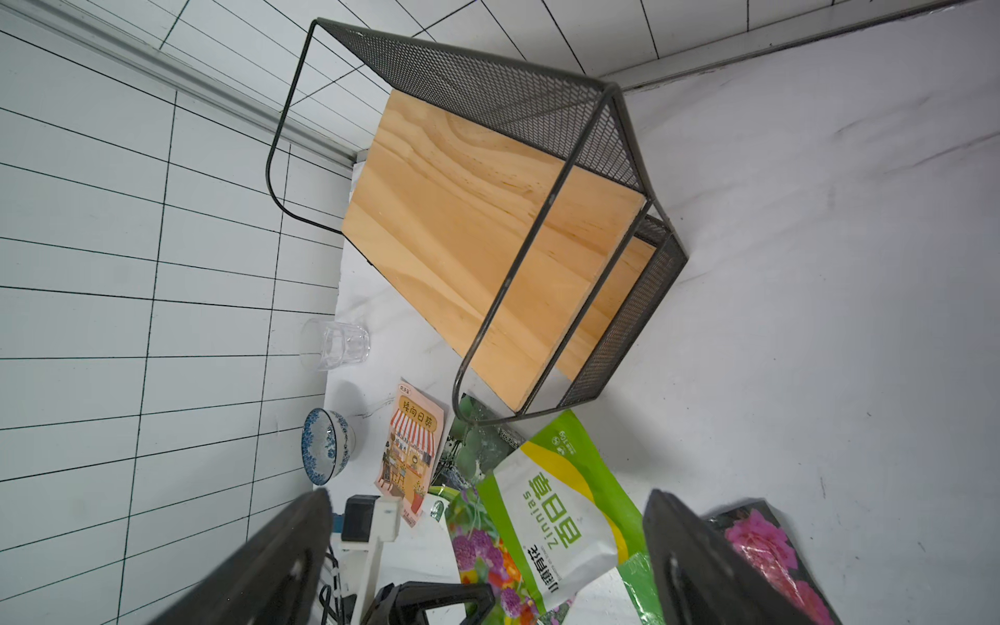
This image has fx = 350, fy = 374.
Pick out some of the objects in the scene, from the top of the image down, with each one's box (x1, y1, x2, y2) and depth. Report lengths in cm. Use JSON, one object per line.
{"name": "clear glass cup", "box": [299, 318, 370, 371], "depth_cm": 57.2}
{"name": "orange illustrated packet", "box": [375, 382, 446, 527], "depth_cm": 51.9}

